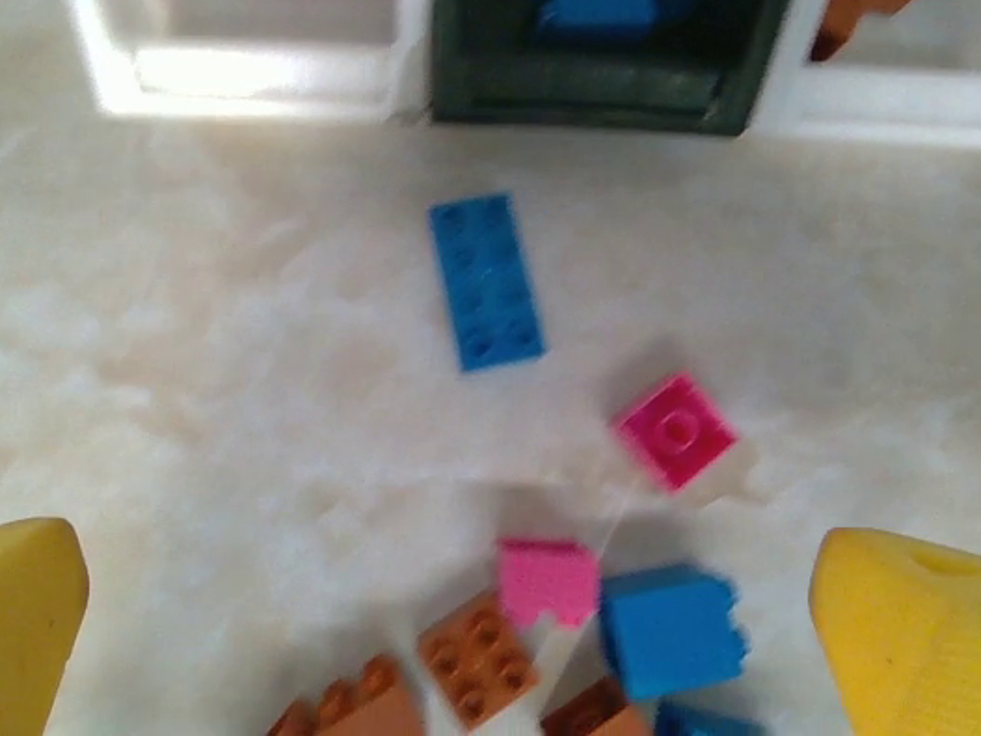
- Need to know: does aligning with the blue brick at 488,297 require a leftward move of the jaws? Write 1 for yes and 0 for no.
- 0
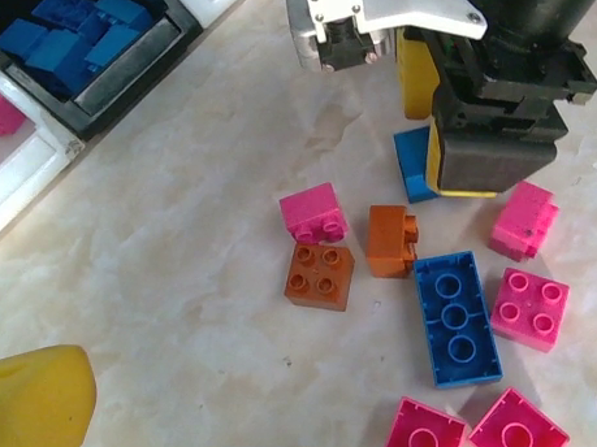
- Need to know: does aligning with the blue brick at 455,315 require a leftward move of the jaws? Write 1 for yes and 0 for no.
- 0
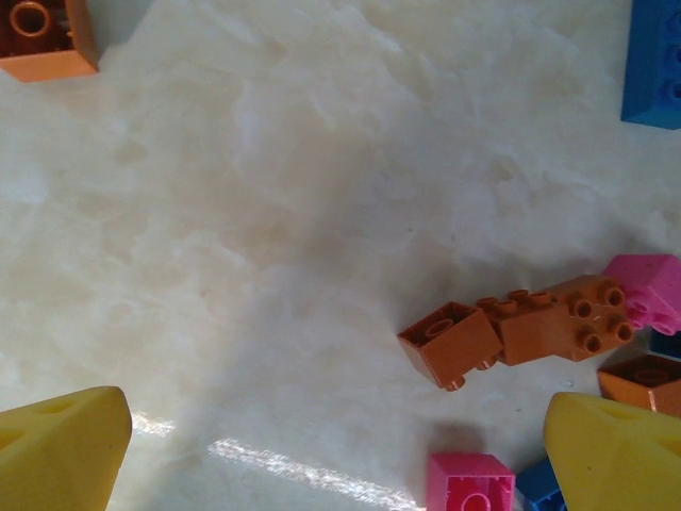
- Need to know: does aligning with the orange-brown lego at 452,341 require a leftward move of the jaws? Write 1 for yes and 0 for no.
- 0
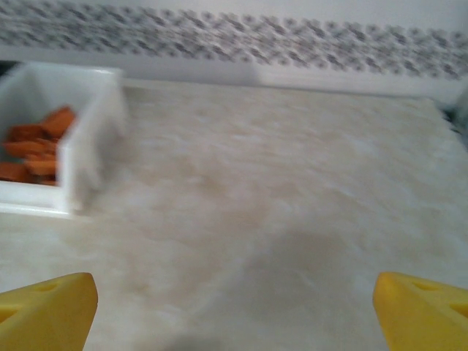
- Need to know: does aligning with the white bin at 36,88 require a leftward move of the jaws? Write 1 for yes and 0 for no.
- 1
